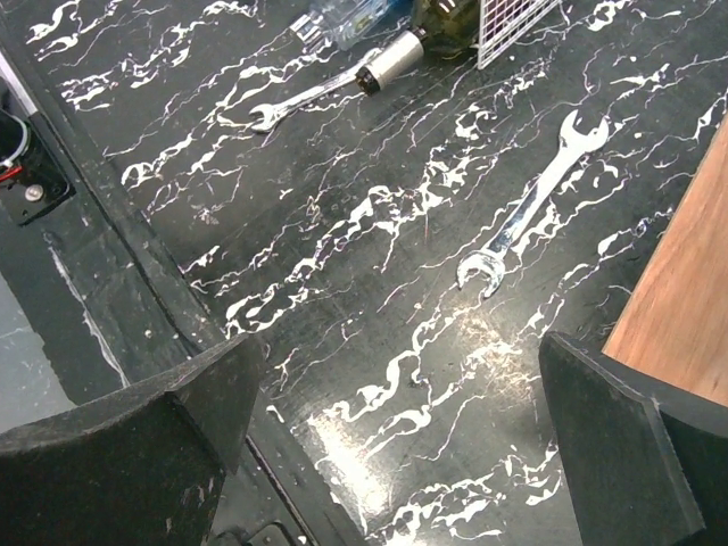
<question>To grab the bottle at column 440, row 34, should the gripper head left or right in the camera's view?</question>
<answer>right</answer>
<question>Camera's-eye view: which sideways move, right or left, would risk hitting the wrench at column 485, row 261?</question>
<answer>right</answer>
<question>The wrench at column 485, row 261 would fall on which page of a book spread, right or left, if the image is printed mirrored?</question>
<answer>left</answer>
